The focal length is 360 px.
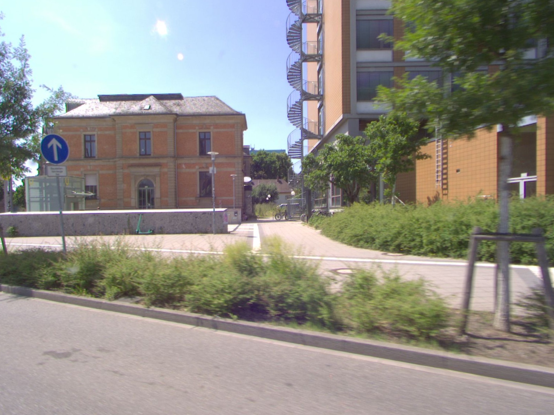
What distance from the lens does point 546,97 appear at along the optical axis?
12.4ft

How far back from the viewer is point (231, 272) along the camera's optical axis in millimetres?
5706

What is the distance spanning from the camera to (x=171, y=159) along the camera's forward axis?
121 ft

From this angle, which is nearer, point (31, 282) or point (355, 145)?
point (31, 282)

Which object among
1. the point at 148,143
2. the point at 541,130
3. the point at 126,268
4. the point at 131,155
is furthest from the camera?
the point at 148,143

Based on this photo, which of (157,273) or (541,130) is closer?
(541,130)

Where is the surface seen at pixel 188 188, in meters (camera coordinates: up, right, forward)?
(1.97, -9.50, 37.69)

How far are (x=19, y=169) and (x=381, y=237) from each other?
11.1 metres

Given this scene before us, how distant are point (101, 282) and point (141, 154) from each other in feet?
109

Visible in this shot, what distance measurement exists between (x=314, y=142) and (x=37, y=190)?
26.5 m

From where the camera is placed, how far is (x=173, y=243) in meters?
14.5

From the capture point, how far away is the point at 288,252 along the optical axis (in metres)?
5.31

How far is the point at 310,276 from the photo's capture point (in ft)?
19.1

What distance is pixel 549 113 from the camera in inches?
145

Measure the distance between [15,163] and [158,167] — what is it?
27.5 meters

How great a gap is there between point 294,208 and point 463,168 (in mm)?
18769

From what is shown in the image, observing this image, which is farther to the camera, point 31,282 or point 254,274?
point 31,282

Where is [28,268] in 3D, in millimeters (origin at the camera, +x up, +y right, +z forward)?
(-1248, -5280, 7270)

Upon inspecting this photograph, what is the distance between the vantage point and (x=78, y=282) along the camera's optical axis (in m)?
6.45

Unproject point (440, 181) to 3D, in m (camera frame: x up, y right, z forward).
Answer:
(1.42, 9.50, 21.68)

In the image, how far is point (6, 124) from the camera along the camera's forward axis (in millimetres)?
9207

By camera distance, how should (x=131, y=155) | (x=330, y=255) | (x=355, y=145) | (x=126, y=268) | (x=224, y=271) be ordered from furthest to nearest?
(x=131, y=155) > (x=355, y=145) > (x=330, y=255) > (x=126, y=268) > (x=224, y=271)

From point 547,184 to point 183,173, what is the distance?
30852 millimetres
